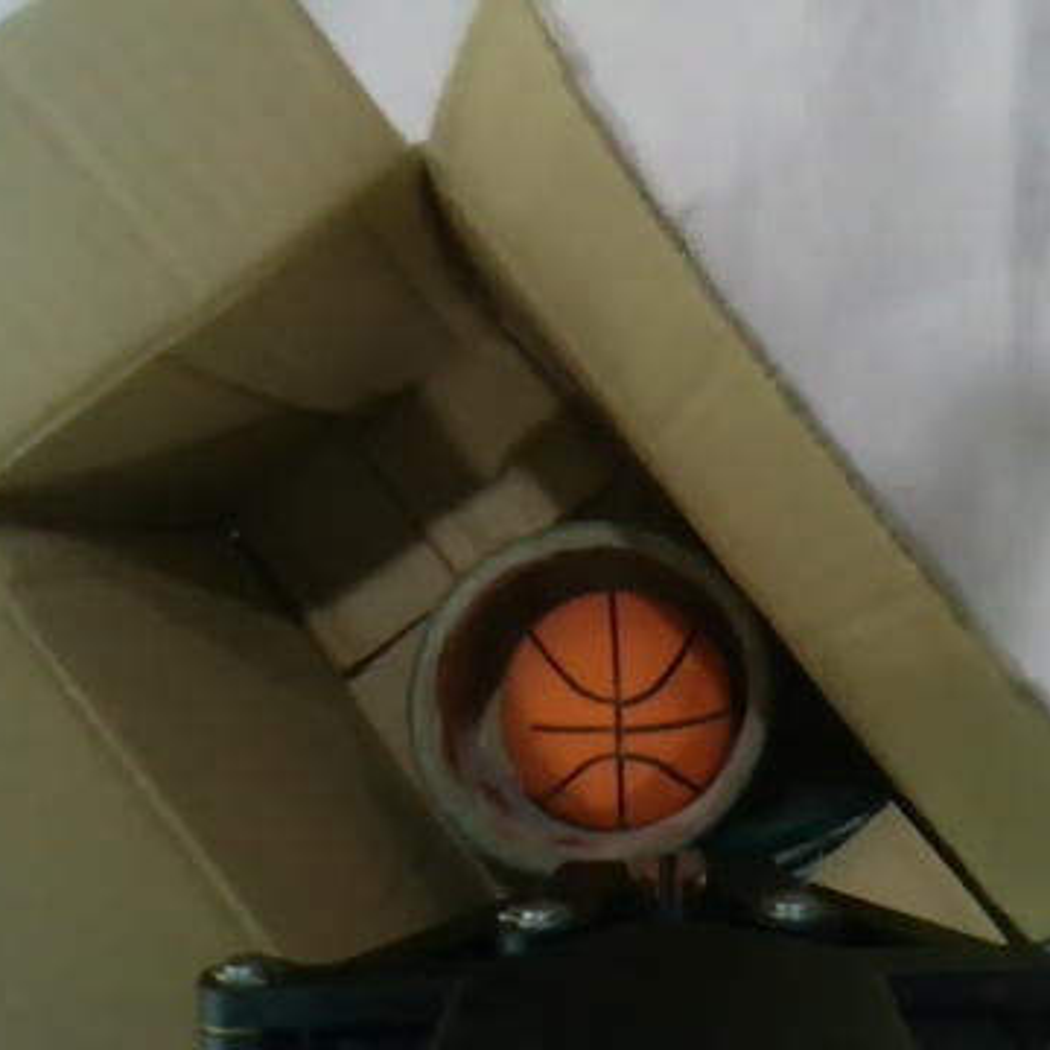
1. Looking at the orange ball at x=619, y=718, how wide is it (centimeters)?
5.6cm
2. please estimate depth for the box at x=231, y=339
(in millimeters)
251mm
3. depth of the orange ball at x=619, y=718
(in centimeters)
30.9cm
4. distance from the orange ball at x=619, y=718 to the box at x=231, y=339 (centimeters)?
12.2cm
